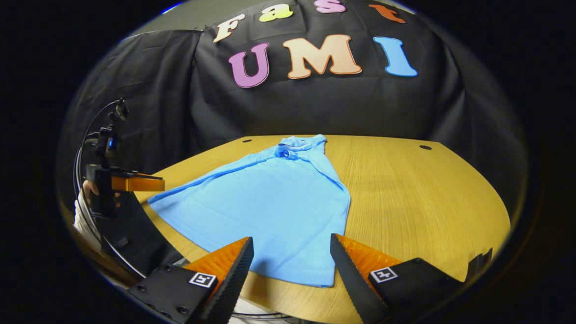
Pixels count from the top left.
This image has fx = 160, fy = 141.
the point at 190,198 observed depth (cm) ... 29.1
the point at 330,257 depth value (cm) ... 14.5
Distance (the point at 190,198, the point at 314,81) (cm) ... 73.8
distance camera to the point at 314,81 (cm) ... 66.4
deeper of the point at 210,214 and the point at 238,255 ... point at 210,214
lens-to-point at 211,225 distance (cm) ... 21.2
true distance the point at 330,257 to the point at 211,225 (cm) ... 18.7
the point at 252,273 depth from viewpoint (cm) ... 13.4
